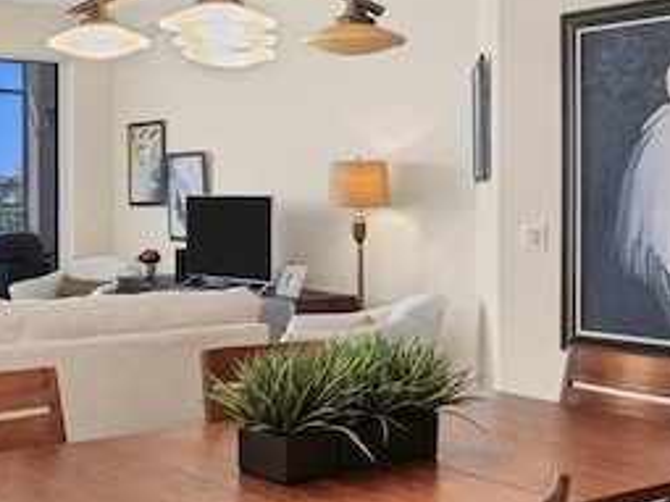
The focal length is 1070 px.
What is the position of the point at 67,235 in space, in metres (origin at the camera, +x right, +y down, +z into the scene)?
(-2.17, -0.12, 8.49)

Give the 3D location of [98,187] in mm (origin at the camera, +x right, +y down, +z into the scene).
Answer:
(-1916, -510, 8530)

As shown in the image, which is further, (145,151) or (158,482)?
(145,151)

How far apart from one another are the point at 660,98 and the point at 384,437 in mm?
2417

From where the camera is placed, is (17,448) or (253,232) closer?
(17,448)

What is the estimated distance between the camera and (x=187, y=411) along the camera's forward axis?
3.77m

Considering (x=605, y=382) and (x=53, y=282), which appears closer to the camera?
(x=605, y=382)

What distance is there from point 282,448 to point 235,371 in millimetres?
895

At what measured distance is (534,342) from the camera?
4.77m

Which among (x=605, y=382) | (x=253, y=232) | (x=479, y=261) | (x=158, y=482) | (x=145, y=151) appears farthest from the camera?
(x=145, y=151)

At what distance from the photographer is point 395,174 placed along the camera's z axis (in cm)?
625

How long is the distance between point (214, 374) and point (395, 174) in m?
3.44

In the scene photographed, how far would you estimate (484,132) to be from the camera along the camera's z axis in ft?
17.9

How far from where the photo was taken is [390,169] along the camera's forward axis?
627 centimetres

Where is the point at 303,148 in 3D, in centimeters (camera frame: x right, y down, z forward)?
(-21, -65, 687)

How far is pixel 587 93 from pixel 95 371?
7.44 feet

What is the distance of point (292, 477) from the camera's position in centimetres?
216

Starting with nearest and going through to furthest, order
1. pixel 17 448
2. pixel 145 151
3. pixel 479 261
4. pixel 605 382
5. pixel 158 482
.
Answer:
pixel 158 482
pixel 17 448
pixel 605 382
pixel 479 261
pixel 145 151

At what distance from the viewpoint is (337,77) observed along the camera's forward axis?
6578 mm

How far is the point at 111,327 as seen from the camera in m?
3.61

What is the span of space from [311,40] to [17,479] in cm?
143

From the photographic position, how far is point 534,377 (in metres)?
4.77

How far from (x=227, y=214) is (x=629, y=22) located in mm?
3167
